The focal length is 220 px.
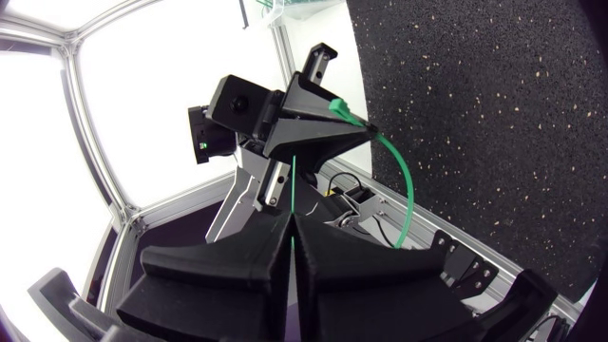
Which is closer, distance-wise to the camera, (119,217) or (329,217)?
(329,217)

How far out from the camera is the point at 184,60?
58.1cm

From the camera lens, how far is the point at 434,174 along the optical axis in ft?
1.086

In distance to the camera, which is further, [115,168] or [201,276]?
[115,168]

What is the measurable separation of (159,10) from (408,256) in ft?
2.692

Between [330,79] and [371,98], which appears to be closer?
[371,98]

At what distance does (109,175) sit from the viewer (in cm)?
55.0

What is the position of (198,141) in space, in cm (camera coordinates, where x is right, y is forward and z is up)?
(-10.8, 22.4, 2.1)

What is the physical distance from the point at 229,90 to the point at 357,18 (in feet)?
1.082

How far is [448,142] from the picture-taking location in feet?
0.920

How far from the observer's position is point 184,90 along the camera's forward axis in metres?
0.617

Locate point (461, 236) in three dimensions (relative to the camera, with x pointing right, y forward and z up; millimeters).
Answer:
(298, 285, -136)

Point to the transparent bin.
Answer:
(296, 9)

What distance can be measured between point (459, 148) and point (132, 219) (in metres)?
0.933

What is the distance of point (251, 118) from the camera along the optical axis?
0.617ft

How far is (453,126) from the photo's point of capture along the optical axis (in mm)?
263

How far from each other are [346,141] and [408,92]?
273 mm

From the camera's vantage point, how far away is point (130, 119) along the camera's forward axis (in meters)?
0.559
